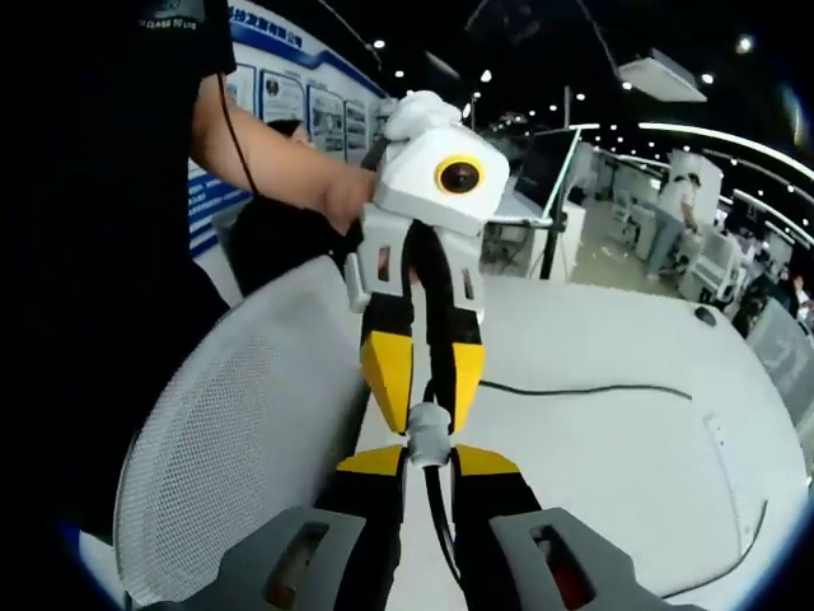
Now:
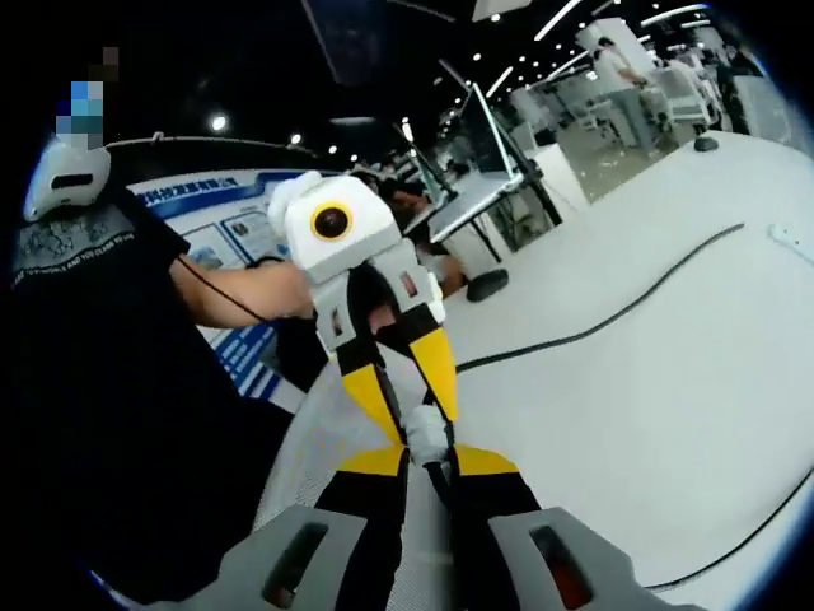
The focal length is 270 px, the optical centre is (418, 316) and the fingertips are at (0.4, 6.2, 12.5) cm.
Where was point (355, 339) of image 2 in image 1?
[400, 298]
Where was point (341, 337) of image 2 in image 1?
[385, 285]
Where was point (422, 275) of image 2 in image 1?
[478, 283]
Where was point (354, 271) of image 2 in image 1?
[416, 225]
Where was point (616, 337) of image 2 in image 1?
[549, 409]
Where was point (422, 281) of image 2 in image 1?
[478, 289]
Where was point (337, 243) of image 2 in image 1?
[439, 195]
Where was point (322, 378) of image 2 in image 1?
[277, 284]
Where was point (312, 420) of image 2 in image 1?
[250, 322]
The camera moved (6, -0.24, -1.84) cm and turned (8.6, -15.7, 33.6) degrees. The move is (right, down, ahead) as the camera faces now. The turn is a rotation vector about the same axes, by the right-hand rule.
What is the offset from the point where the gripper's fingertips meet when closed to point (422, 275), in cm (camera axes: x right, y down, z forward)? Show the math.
In image 1: (478, 283)
Lens distortion: small
Without the rotation = (478, 283) rotated by (-8.6, 15.7, -33.6) degrees = (537, 268)
Parallax in x = 537 - 422 = 115 px
Pixels from centre = 537 - 418 = 119 px
Depth = (focal length × move right - pixels from centre × move ahead) / parallax = (270 × 6 - 119 × (-1.84)) / 115 = (1620 - (-218.96)) / 115 = 1838.96 / 115 = 16.0 cm
Right of the camera = (x - centre x) × depth / focal length = (422 - 418) × 16.0 / 270 = 0.2 cm
Down from the camera = (y - centre y) × depth / focal length = (275 - 316) × 16.0 / 270 = -2.4 cm
From the fingertips = (right, down, depth) - fingertips = (0.2, -2.4, 16.0) - (0.4, 6.2, 12.5) = (-0.2, -8.6, 3.5) cm
Would the fingertips close on that exact spot? no
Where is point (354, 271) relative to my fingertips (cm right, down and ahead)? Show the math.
In image 1: (416, 225)
Lens distortion: small
Without the rotation = (416, 225) rotated by (-8.6, 15.7, -33.6) degrees = (448, 260)
Parallax in x = 448 - 354 = 94 px
Pixels from centre = 448 - 418 = 30 px
Depth = (focal length × move right - pixels from centre × move ahead) / parallax = (270 × 6 - 30 × (-1.84)) / 94 = (1620 - (-55.2)) / 94 = 1675.2 / 94 = 17.8 cm
Right of the camera ≈ -4.4 cm
Down from the camera ≈ -3.0 cm
From the fingertips = (right, down, depth) - fingertips = (-4.4, -3.0, 17.8) - (0.4, 6.2, 12.5) = (-4.8, -9.2, 5.3) cm
Would the fingertips close on that exact spot? no
